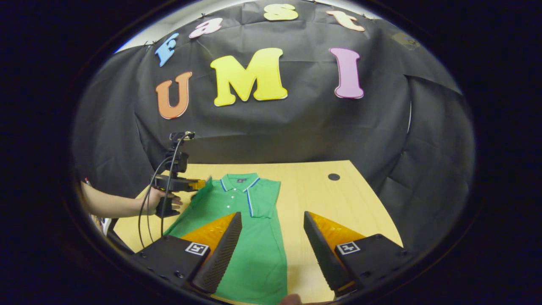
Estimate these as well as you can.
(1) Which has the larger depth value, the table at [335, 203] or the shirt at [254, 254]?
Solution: the table
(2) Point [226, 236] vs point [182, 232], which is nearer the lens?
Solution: point [226, 236]
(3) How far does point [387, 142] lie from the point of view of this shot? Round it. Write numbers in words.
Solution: fifty-five centimetres
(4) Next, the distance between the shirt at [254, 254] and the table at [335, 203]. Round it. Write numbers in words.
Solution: thirty-two centimetres
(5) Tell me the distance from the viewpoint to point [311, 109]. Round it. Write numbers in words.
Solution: fifty-four centimetres
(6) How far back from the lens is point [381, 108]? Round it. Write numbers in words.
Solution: forty-eight centimetres
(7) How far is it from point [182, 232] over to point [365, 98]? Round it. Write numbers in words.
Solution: ninety-five centimetres
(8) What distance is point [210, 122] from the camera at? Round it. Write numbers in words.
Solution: sixty-one centimetres
